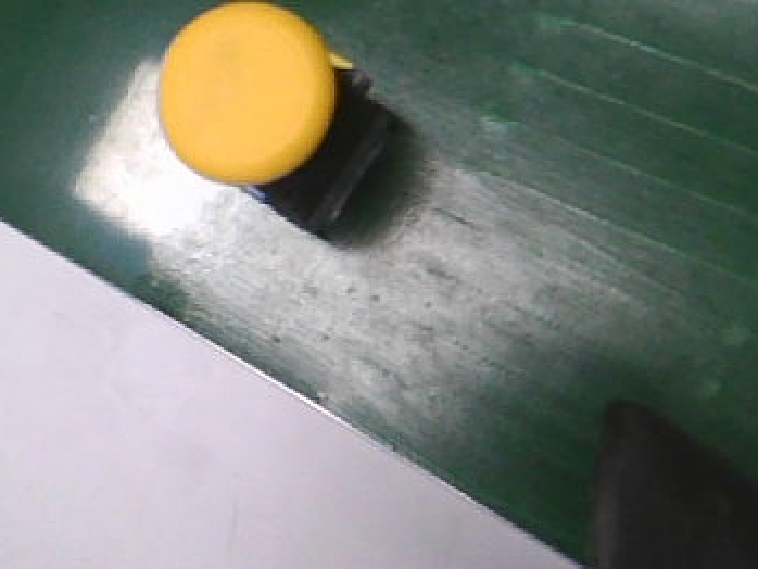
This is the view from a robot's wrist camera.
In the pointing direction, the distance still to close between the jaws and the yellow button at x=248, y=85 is 0.108 m.
